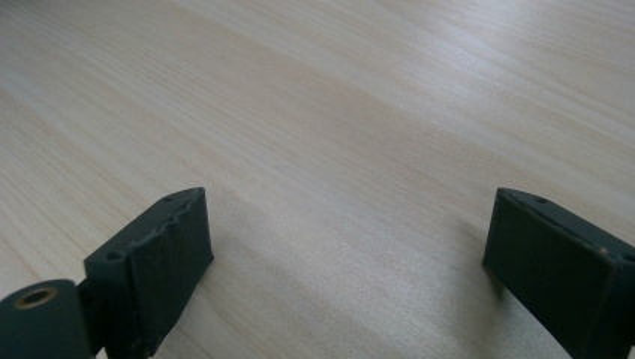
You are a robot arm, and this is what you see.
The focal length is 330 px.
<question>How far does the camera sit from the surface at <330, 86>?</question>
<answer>0.14 m or so.</answer>
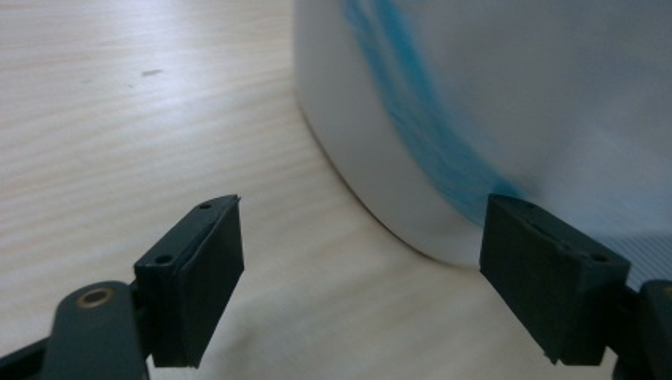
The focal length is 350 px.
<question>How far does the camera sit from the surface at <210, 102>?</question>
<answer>0.19 m or so.</answer>
